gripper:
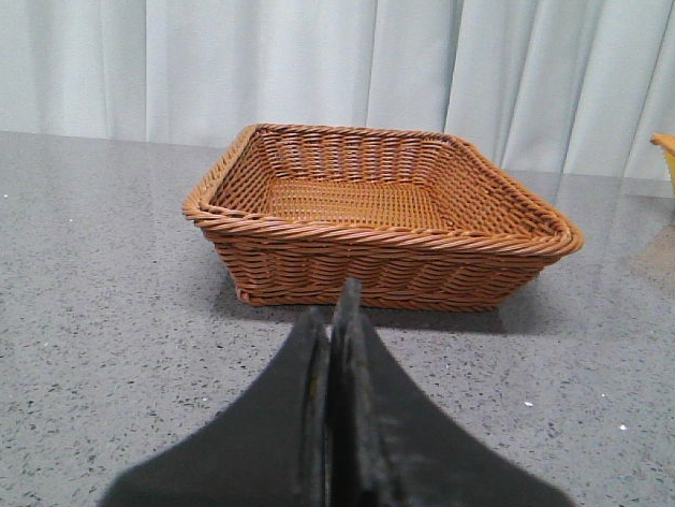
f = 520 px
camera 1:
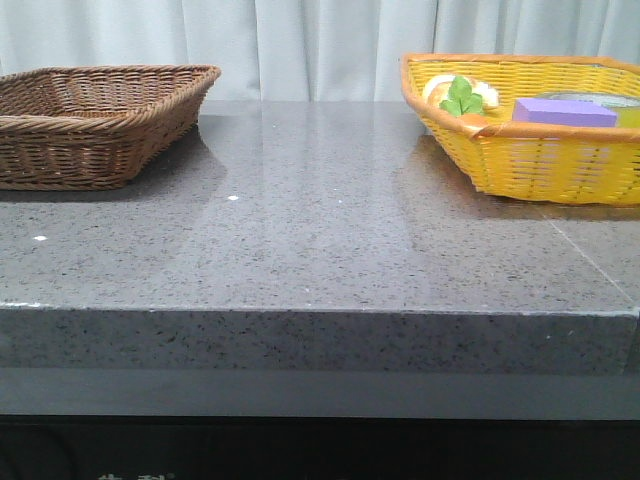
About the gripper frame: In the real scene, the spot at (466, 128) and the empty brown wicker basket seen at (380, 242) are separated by 532 mm, point to point.
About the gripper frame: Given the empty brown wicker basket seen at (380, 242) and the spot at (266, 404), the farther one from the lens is the empty brown wicker basket seen at (380, 242).
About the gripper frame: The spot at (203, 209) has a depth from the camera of 303 mm.
